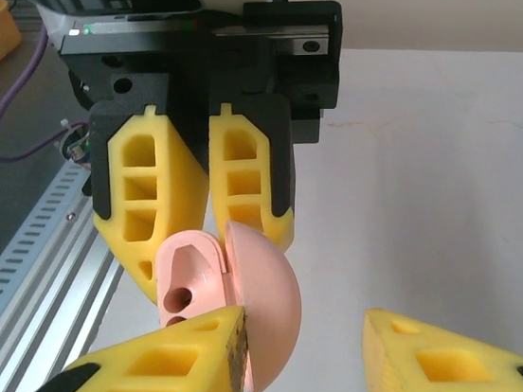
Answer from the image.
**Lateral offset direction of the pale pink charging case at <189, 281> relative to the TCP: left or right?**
left

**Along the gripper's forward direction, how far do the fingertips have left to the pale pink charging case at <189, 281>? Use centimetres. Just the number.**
1.8

